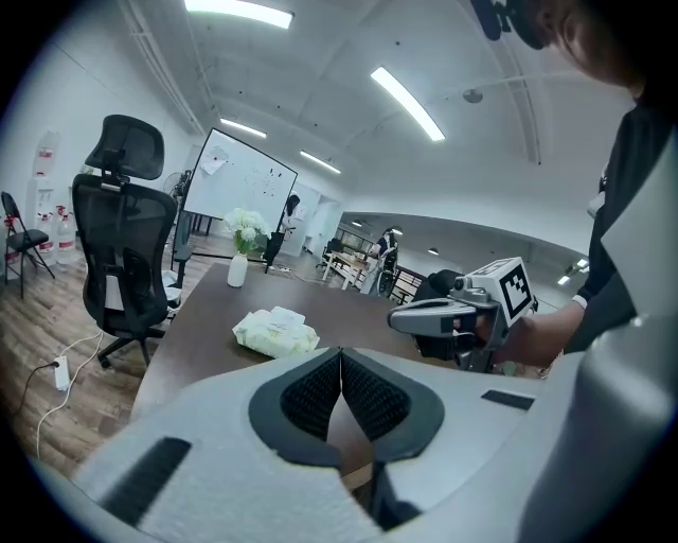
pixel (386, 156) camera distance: 147.5 inches
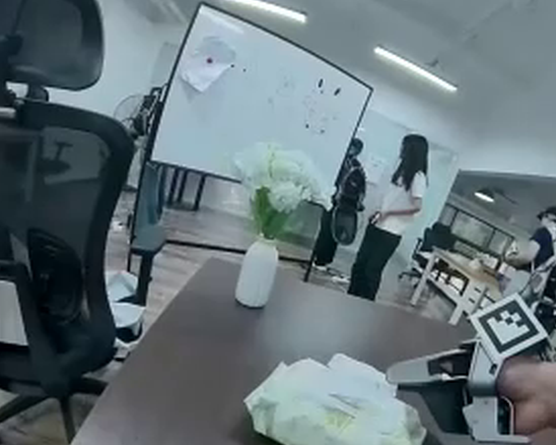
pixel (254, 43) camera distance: 71.6 inches
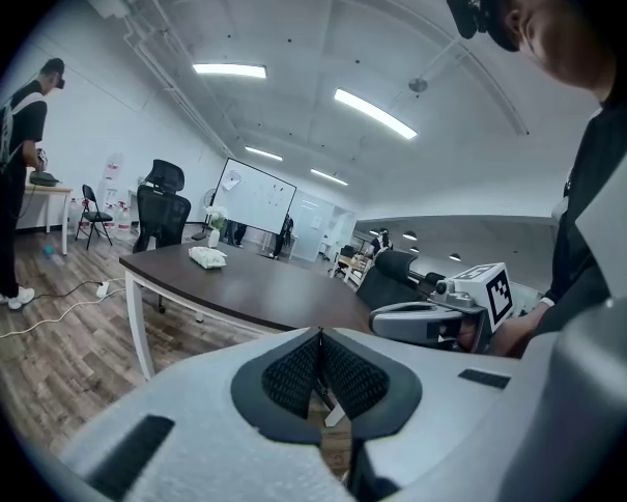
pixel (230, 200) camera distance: 85.4 inches
